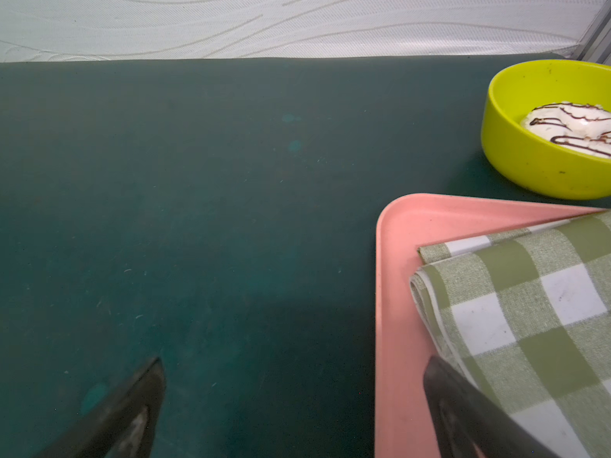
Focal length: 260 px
Looking through the camera, the pink tray at x=394, y=280 is about 16.8 centimeters away.
The depth of pixel x=390, y=172 exceeds that of pixel x=106, y=319 by 7.1 centimeters.
Of pixel x=227, y=209 and pixel x=199, y=404, the one nearer the lens is pixel x=199, y=404.
Pixel x=106, y=319 and the pink tray at x=394, y=280 are 18.6 centimeters apart.
A string stretched from pixel x=14, y=423 to pixel x=207, y=283 would measure 11.6 centimeters.
The vector from pixel x=199, y=404 to pixel x=390, y=172 has a length of 20.8 centimeters.
The 3D distance between pixel x=27, y=417 and pixel x=227, y=209 comes to 16.0 centimeters.
